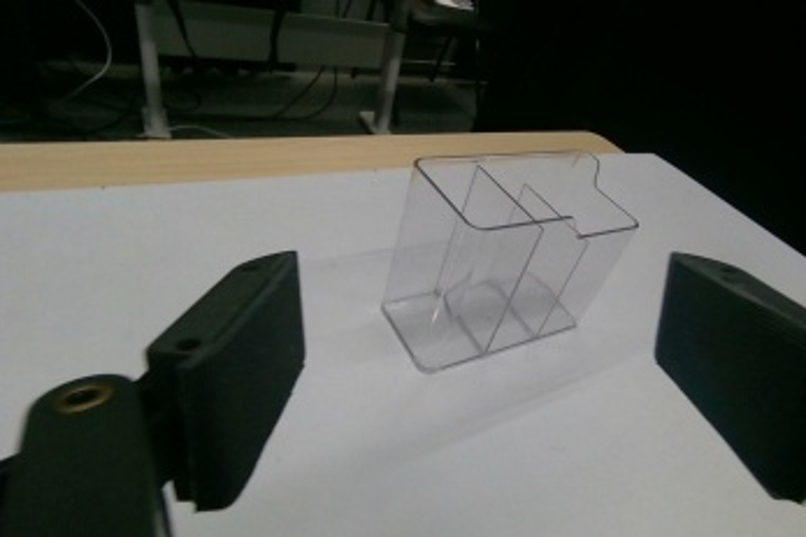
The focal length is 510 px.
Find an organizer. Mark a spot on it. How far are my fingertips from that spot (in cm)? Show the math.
Where the fingertips would meet: pixel (493, 288), depth ≈ 11.2 cm
Organizer: pixel (502, 263), depth ≈ 24.9 cm
Forward = object depth - fingertip depth = 24.9 - 11.2 = 13.7 cm
Right of the fingertips ≈ 1.7 cm
Down from the fingertips ≈ -1.0 cm
Distance = sqrt(forward^2 + right^2 + down^2) = sqrt(13.7^2 + 1.7^2 + (-1.0)^2) = 13.8 cm
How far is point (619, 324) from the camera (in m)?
0.36
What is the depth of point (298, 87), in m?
2.02
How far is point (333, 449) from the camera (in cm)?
23.5
